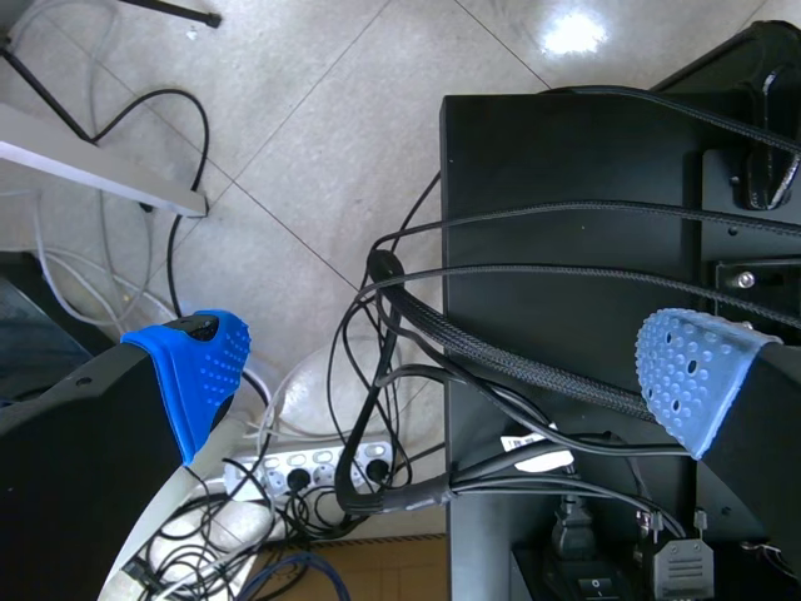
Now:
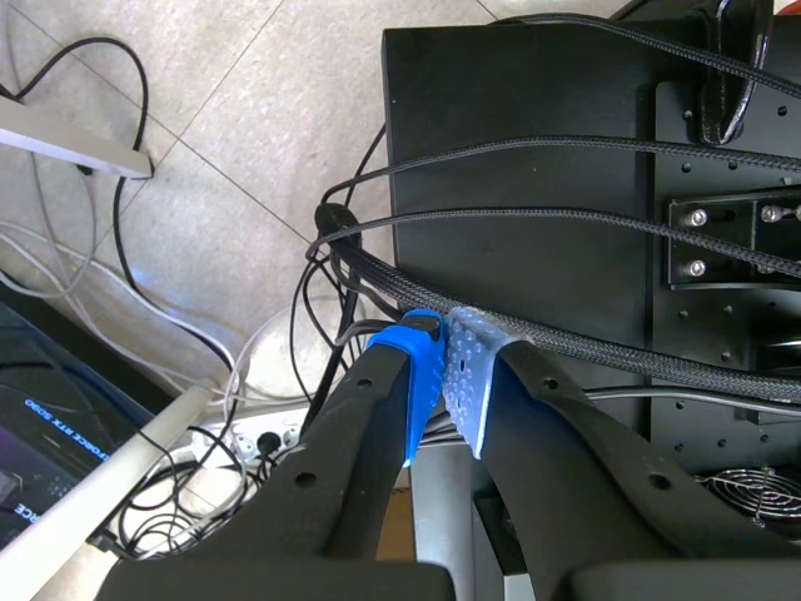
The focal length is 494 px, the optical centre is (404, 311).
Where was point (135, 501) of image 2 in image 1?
[165, 530]
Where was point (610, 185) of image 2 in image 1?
[656, 246]
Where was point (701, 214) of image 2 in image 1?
[749, 277]
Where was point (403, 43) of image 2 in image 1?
[462, 108]
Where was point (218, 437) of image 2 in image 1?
[250, 471]
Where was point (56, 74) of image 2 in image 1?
[129, 121]
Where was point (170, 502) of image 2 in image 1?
[198, 533]
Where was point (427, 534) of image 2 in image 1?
[463, 582]
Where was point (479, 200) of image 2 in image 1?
[529, 256]
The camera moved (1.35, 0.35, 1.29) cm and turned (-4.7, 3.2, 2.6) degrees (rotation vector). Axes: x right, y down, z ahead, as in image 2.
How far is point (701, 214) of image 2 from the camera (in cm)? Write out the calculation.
In image 1: (749, 277)
Lens distortion: small
With the camera's turn undone = (749, 277) rotated by (4.7, -3.2, -2.6) degrees = (710, 223)
Disparity in x = 710 − 701 = 9 px, too small to triangulate
Estimated depth ≈ 29.2 cm
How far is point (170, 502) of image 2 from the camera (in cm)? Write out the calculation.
In image 1: (198, 533)
Lens distortion: small
With the camera's turn undone = (198, 533) rotated by (4.7, -3.2, -2.6) degrees = (182, 500)
Disparity in x = 182 − 170 = 12 px
Pixels from centre = 182 − 404 = -222 px
Depth = (focal length × move right − pixels from centre × move ahead) / disparity = (494 × 1.35 − (-222) × 1.29) / 12 = (666.9 − (-286.38)) / 12 = 953.28 / 12 = 79.4 cm
